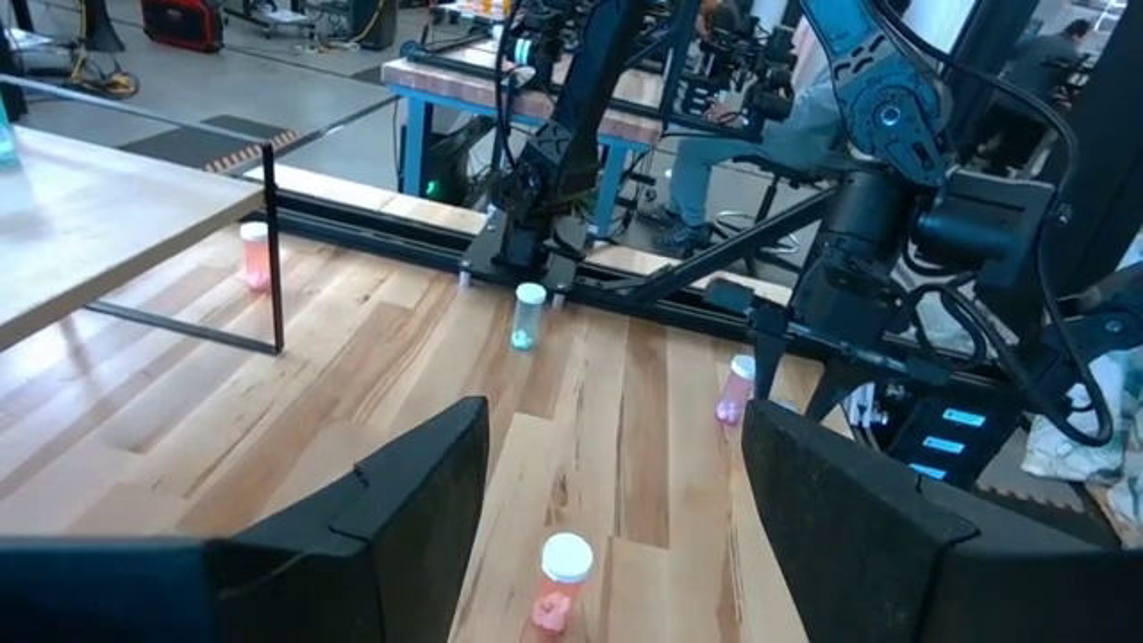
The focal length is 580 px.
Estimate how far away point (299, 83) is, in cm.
396.2
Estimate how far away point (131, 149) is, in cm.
261.8
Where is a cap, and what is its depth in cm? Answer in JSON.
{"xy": [565, 559], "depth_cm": 30.4}
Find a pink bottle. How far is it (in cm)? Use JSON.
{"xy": [740, 383], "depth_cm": 50.2}
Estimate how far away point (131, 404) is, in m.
0.409
